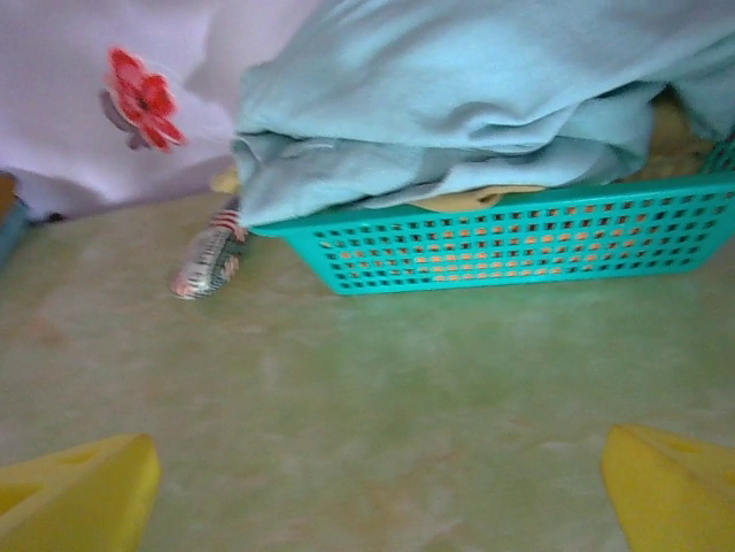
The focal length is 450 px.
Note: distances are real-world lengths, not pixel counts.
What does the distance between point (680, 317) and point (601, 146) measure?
0.13 m

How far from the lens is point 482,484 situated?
0.25 metres

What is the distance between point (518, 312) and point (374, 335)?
0.11 m

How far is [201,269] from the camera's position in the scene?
39.0cm

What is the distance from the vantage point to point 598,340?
0.30 m

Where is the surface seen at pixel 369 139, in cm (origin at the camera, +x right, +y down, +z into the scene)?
(-0.1, -7.9, 25.7)

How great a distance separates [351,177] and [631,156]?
0.581 feet

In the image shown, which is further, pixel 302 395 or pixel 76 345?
pixel 76 345

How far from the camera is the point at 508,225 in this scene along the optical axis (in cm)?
28.1

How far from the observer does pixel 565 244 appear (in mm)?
293

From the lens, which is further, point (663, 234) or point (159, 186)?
point (159, 186)

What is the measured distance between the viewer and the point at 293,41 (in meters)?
0.30

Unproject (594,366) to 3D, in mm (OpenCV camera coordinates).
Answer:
(144, 58, 286)

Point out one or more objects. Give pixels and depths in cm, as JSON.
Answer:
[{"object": "pale blue clothing", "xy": [482, 93], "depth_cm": 23.5}]

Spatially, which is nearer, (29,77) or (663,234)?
(663,234)

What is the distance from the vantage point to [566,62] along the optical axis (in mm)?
227

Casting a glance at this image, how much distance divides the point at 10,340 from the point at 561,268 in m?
0.50

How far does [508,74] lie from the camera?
0.23m
